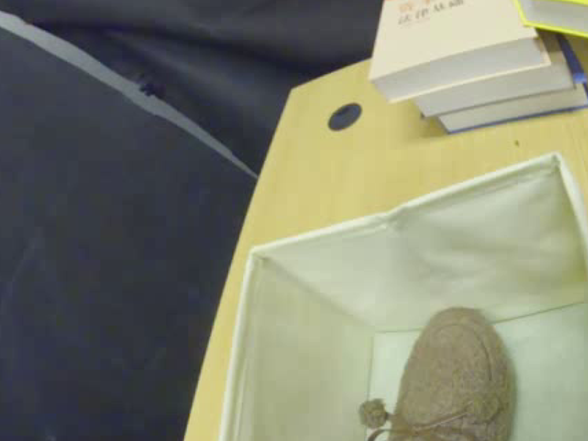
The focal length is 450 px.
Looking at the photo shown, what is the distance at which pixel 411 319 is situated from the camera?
0.347 m

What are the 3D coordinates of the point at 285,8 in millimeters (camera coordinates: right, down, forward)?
(-19, -421, 695)

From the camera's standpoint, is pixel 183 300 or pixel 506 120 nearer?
pixel 506 120

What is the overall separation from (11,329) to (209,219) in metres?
0.503

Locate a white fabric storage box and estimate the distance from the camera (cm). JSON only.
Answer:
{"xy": [298, 348], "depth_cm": 28.9}

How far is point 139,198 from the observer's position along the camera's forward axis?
0.898m

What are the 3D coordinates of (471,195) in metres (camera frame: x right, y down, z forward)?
(0.087, -0.017, 0.212)

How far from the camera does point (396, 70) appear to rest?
0.402 m

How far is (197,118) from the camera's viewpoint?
39.43 inches

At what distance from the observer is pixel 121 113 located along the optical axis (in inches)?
34.76

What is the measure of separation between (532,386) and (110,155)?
0.854 metres

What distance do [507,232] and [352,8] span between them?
1.984ft

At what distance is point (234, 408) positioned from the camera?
233mm

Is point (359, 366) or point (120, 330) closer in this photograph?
point (359, 366)

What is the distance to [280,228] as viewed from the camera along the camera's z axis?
1.906ft

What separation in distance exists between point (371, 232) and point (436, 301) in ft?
0.349

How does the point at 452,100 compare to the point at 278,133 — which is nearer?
the point at 452,100

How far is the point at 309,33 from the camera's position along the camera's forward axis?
0.734 metres
